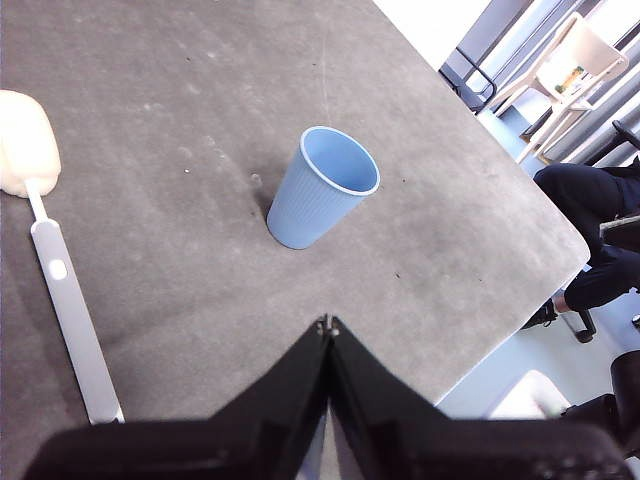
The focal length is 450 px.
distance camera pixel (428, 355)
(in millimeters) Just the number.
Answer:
470
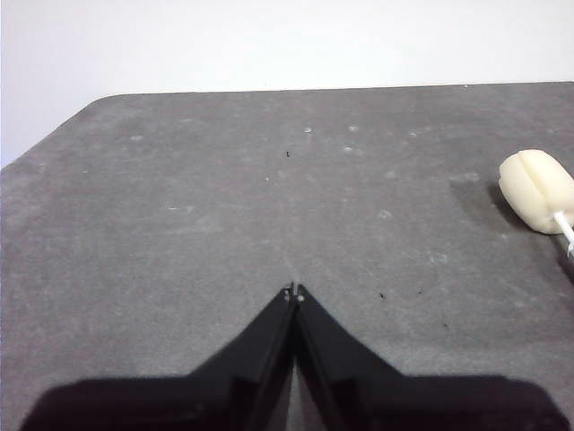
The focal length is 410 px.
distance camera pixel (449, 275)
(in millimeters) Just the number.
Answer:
302
